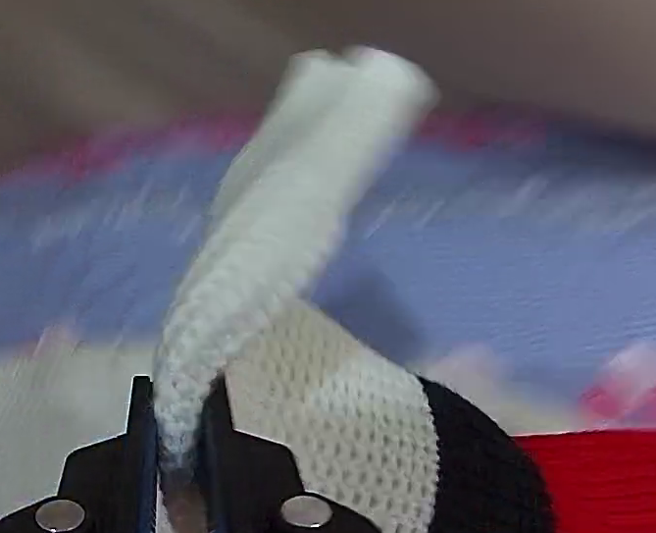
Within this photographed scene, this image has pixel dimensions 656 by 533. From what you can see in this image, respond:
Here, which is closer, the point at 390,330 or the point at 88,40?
the point at 390,330

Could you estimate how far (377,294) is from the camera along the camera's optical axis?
40.6cm

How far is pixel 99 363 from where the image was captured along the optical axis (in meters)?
0.419

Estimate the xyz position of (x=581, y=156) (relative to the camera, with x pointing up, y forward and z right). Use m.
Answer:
(0.082, 0.447, 0.205)

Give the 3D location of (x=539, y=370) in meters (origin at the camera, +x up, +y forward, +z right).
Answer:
(-0.061, 0.346, 0.129)

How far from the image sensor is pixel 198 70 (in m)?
0.485

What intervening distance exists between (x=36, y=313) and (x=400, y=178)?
31.9 centimetres

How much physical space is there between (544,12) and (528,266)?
0.529 feet

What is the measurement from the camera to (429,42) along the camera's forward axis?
0.390 metres

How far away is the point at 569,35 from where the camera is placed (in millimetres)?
327

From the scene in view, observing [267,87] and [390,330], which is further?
[267,87]

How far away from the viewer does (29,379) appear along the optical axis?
422 millimetres

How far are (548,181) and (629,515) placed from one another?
25.1 cm

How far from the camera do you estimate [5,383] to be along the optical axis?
16.66 inches

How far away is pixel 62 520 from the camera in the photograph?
71mm

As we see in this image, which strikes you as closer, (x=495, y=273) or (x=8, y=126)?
(x=495, y=273)

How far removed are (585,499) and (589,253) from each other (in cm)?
16.8

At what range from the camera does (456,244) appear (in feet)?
1.372

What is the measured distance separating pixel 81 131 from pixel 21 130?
6.9cm

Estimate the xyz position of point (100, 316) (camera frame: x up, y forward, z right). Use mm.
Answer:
(-40, 450, -176)

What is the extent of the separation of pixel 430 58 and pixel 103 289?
12.19 inches
